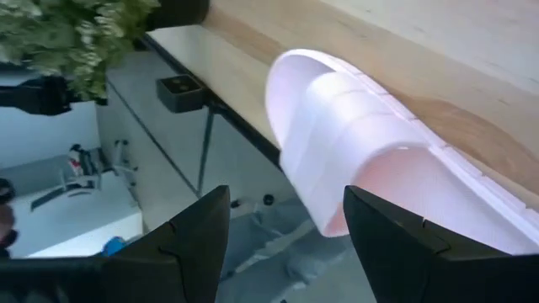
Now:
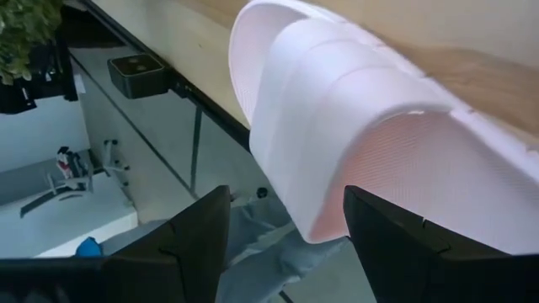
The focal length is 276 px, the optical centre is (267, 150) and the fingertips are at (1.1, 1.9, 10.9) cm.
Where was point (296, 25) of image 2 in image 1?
[325, 77]
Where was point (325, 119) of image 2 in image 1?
[341, 149]
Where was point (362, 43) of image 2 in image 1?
[371, 93]
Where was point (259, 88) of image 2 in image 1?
[292, 121]
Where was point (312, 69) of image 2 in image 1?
[335, 113]
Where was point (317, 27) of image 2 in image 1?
[340, 80]
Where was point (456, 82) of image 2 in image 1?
[437, 123]
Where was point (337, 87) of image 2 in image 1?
[351, 128]
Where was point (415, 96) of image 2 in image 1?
[403, 137]
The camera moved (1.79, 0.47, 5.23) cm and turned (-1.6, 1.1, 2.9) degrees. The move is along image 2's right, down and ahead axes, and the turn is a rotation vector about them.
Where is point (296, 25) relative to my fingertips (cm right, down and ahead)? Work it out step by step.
Same point in image 1: (325, 77)
Lens distortion: small
Corrected for the turn = (325, 77) rotated by (1.6, -1.1, -2.9) degrees = (316, 66)
Shift in y = 66 - 25 = 41 px
Pixels from centre = 66 - 150 = -84 px
Depth = (focal length · move down - pixels from centre · move ahead) / shift = (276 · 0.47 - (-84) · 5.23) / 41 = (129.72 - (-439.32)) / 41 = 569.04 / 41 = 13.9 cm
Right of the camera = (x - centre x) · depth / focal length = (296 - 267) · 13.9 / 276 = 1.5 cm
Down from the camera = (y - centre y) · depth / focal length = (25 - 150) · 13.9 / 276 = -6.3 cm
From the fingertips = (right, down, depth) - fingertips = (1.5, -6.3, 13.9) - (1.1, 1.9, 10.9) = (0.4, -8.2, 3.0) cm
Between the fingers? no
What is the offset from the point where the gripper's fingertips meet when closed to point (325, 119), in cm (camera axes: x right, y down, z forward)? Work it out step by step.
Same point in image 1: (341, 149)
Lens distortion: small
Corrected for the turn = (341, 149) rotated by (1.6, -1.1, -2.9) degrees = (335, 138)
Shift in y = 138 - 119 = 19 px
Pixels from centre = 138 - 150 = -12 px
Depth = (focal length · move down - pixels from centre · move ahead) / shift = (276 · 0.47 - (-12) · 5.23) / 19 = (129.72 - (-62.76)) / 19 = 192.48 / 19 = 10.1 cm
Right of the camera = (x - centre x) · depth / focal length = (325 - 267) · 10.1 / 276 = 2.1 cm
Down from the camera = (y - centre y) · depth / focal length = (119 - 150) · 10.1 / 276 = -1.1 cm
From the fingertips = (right, down, depth) - fingertips = (2.1, -1.1, 10.1) - (1.1, 1.9, 10.9) = (1.0, -3.0, -0.8) cm
Between the fingers? no
